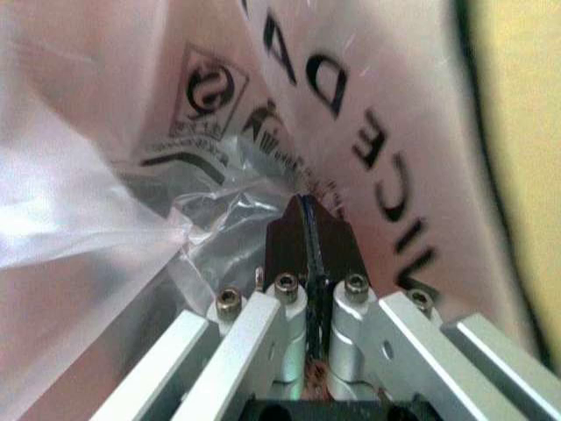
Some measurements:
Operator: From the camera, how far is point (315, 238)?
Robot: I'd say 11.1 cm.
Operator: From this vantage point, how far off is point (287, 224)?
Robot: I'd estimate 11.8 cm.
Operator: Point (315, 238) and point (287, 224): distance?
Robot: Best guess: 1.3 cm.
